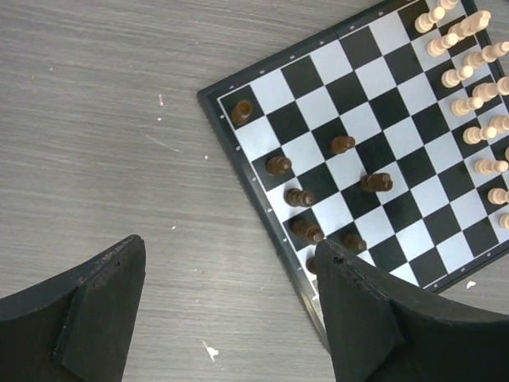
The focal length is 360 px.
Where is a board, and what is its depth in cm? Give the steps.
Position in the image: (381, 108)
Edges: (325, 30), (449, 285)
Apparent span = √((449 − 325)² + (285 − 30)²) = 284 px
True span ≈ 27.6 cm
Depth = focal length × true span / apparent span = 360 × 27.6 / 284 = 35.0 cm
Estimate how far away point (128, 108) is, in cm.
33.1
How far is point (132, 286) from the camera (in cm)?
13.1
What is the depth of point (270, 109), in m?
0.329
